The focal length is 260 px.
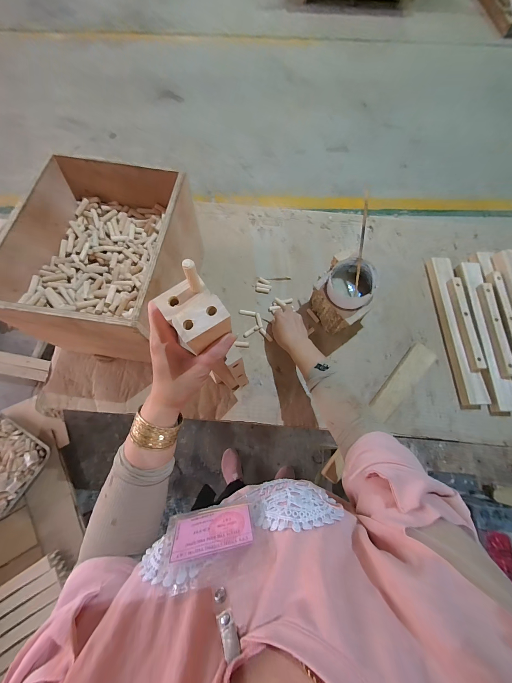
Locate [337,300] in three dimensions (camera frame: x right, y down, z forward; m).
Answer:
(0.160, -0.080, 0.513)

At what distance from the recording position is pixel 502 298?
0.630m

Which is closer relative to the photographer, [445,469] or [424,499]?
[424,499]

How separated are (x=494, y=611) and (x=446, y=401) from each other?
0.530 metres

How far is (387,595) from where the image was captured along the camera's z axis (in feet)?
0.625

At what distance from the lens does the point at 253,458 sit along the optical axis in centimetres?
133.0

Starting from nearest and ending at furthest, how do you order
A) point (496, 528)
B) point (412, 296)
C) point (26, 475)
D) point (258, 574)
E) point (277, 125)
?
point (258, 574)
point (496, 528)
point (412, 296)
point (26, 475)
point (277, 125)

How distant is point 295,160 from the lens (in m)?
1.988

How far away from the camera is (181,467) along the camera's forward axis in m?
1.335

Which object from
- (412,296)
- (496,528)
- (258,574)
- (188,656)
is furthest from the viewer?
(412,296)

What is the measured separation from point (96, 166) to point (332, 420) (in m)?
0.638

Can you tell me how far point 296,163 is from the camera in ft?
6.491

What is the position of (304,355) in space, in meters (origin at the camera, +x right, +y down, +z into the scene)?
(0.090, 0.025, 0.493)

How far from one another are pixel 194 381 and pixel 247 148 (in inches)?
89.67

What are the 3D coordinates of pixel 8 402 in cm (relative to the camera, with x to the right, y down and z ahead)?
(-142.3, 35.1, 150.6)

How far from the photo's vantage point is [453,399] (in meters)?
0.604

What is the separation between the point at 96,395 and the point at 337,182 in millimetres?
2085

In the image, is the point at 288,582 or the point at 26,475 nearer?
the point at 288,582

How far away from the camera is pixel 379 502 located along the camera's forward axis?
263 millimetres

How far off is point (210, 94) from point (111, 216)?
208.3cm

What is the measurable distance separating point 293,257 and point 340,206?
1436 mm

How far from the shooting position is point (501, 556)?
0.437m
